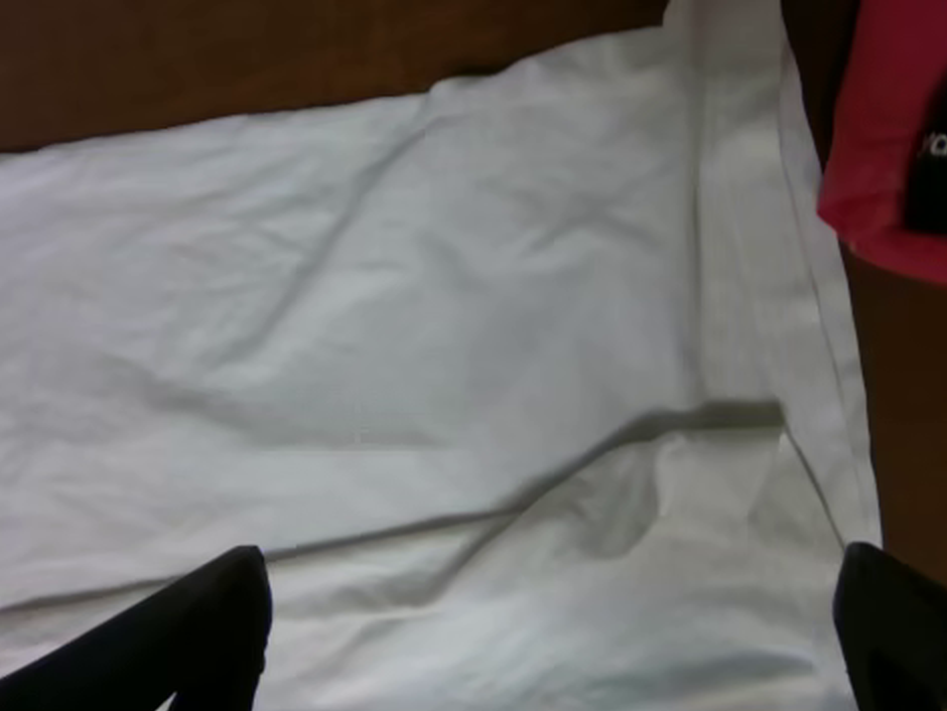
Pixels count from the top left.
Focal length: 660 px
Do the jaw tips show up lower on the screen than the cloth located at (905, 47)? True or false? true
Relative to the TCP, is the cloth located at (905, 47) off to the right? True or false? true
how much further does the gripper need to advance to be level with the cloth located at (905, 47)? approximately 193 mm
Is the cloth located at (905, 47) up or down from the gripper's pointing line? up
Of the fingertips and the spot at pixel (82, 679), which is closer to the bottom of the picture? the spot at pixel (82, 679)
